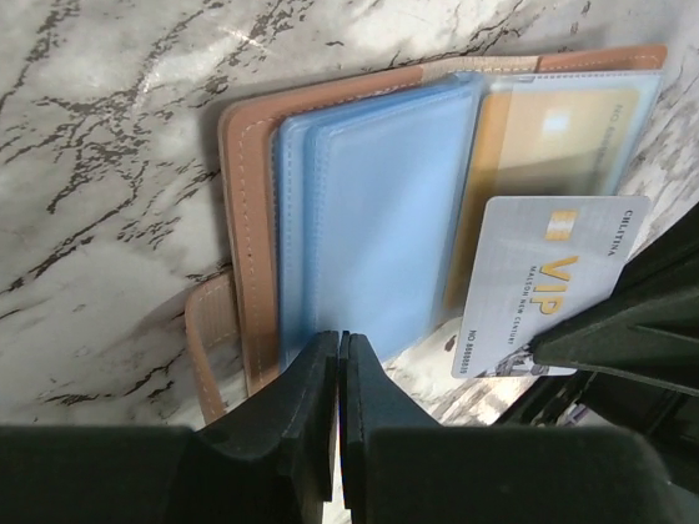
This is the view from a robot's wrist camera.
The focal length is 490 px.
- estimated depth of the point at <435, 231> (centimeters): 16
- estimated depth of the point at <316, 64> (centimeters): 11
- estimated depth of the point at <487, 216> (centimeters): 16
- estimated depth of the point at <283, 109> (centimeters): 10
- estimated depth of the point at <471, 323> (centimeters): 18
- estimated depth of the point at <221, 288> (centimeters): 12
- the point at <285, 223> depth from viewpoint (centimeters): 12
